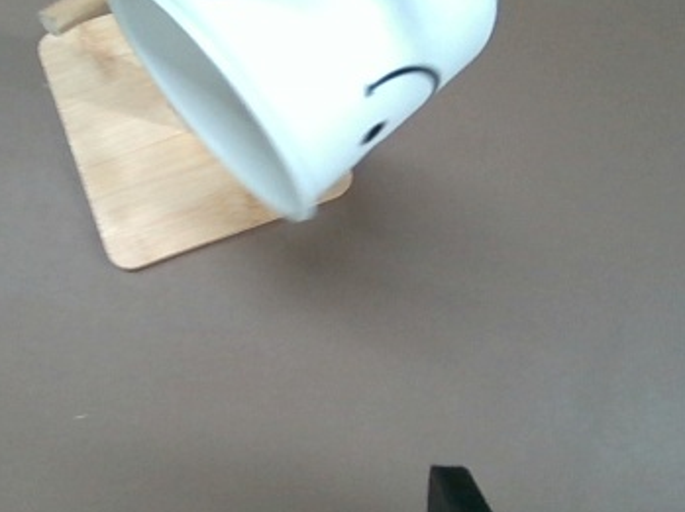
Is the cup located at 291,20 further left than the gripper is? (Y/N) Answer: N
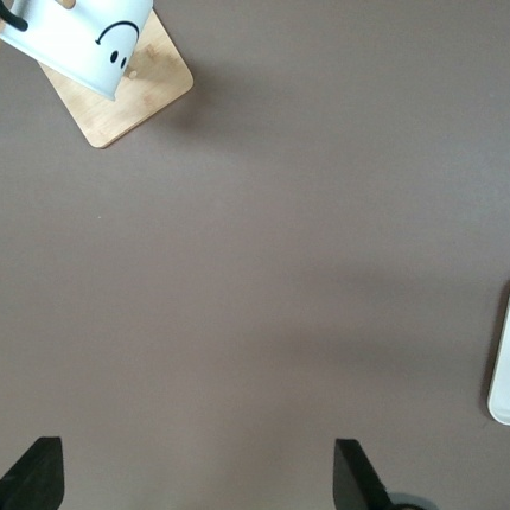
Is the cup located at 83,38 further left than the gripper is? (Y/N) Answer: Y
